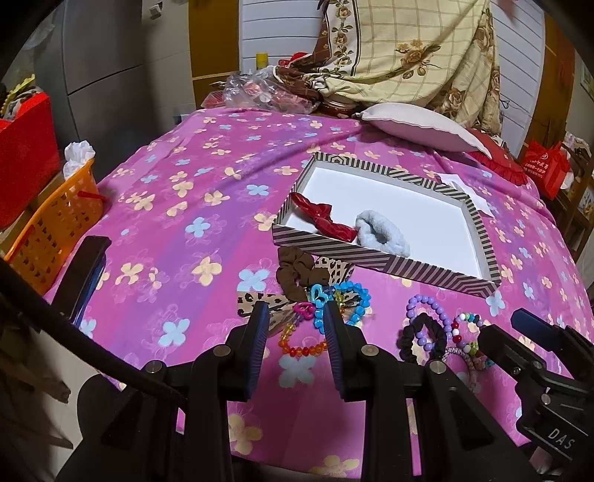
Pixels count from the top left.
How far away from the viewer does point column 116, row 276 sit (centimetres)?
25.4
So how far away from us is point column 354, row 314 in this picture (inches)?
8.9
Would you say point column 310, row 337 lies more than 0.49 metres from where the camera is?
no
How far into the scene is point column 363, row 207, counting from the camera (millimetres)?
365
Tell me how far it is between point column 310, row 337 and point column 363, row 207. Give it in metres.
0.235
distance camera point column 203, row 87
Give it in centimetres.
105.6
